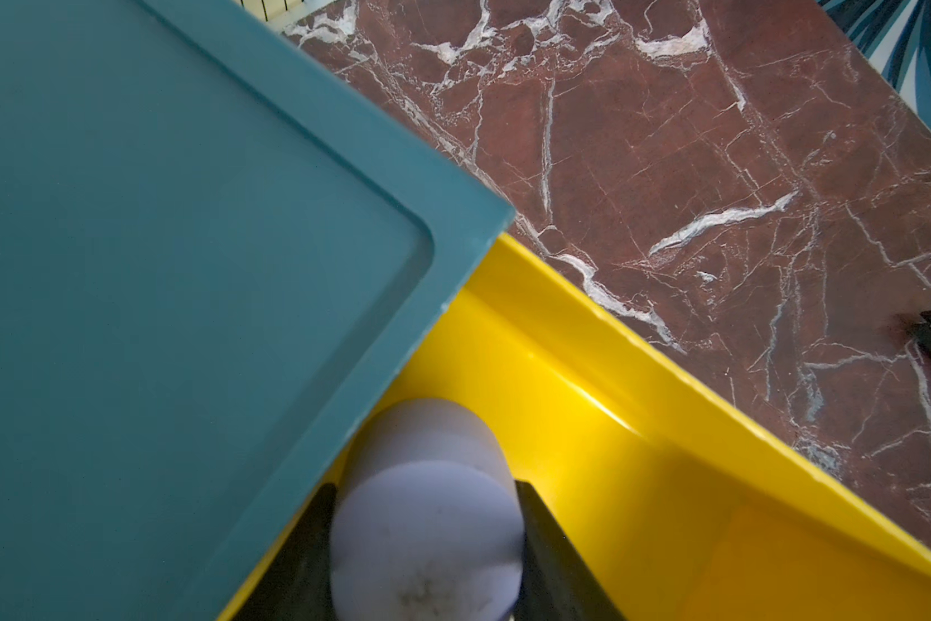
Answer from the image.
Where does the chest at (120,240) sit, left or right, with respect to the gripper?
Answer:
Left
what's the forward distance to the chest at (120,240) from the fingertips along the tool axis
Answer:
0.007 m
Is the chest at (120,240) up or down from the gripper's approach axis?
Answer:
Up
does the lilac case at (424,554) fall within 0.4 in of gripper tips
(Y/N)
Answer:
N
